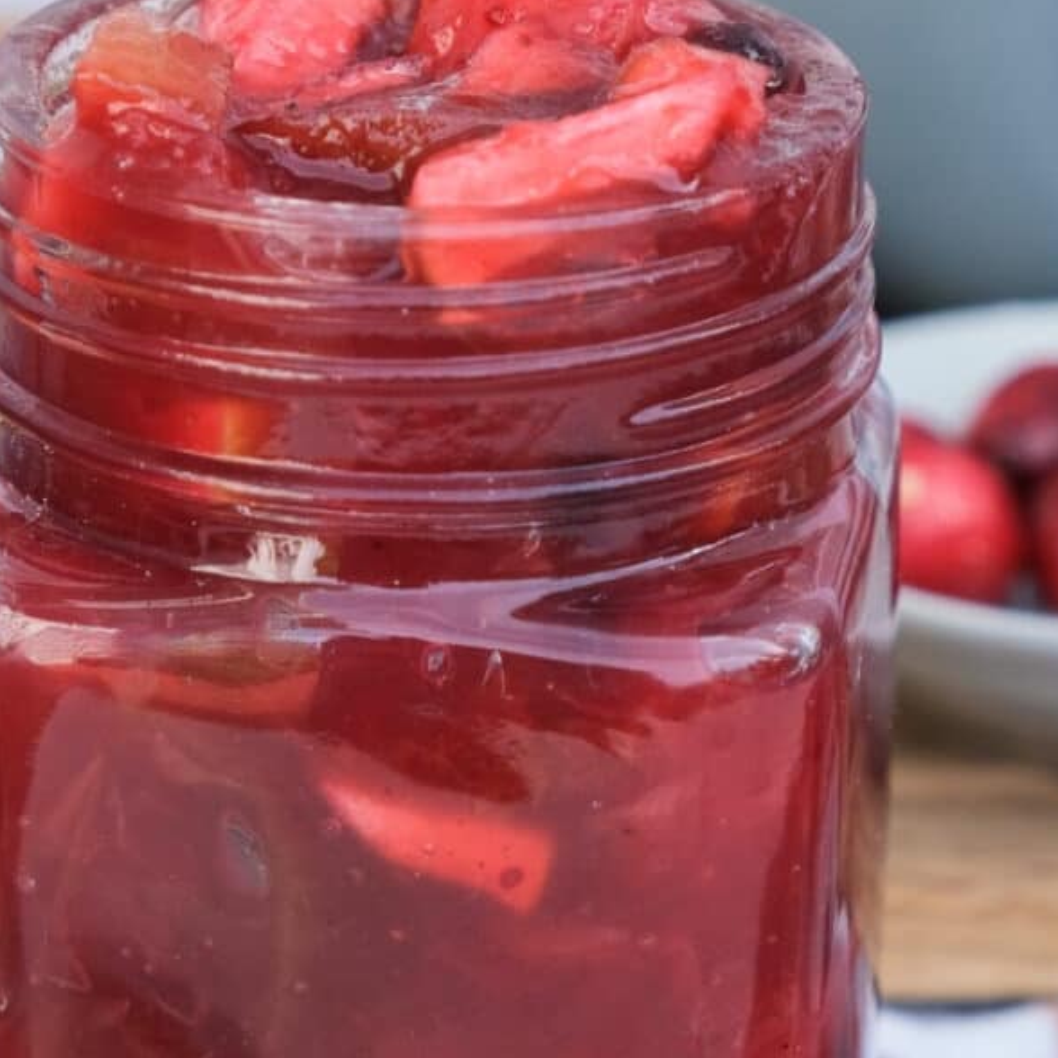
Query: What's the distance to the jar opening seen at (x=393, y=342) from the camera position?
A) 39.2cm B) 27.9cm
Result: B
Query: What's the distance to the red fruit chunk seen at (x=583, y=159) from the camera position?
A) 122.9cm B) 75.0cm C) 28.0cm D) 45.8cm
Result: C
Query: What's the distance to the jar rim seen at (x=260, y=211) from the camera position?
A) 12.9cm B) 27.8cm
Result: B
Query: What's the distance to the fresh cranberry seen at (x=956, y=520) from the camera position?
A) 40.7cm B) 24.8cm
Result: A
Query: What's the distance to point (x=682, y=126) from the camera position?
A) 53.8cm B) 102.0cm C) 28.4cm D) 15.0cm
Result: C
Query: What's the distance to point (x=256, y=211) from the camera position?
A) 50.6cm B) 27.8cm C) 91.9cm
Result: B
